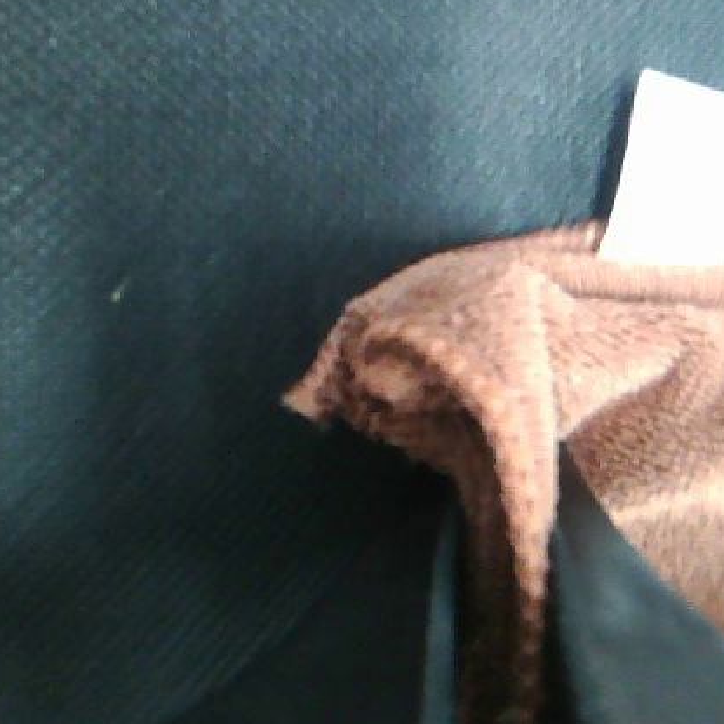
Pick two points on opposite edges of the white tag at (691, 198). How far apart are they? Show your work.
Physical span ≈ 2.7 cm
Opposite edges: (678, 263), (716, 89)
Span in pixels = √((716 - 678)² + (263 - 89)²) = 178 px
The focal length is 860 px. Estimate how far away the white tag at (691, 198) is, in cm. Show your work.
Depth = focal length · physical span / span in pixels = 860 · 2.7 / 178 = 13.0 cm
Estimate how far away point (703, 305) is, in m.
0.128
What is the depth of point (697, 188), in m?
0.127
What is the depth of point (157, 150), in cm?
10.6
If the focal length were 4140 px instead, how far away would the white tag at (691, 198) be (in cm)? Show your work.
Depth = focal length · physical span / span in pixels = 4140 · 2.7 / 178 = 62.8 cm
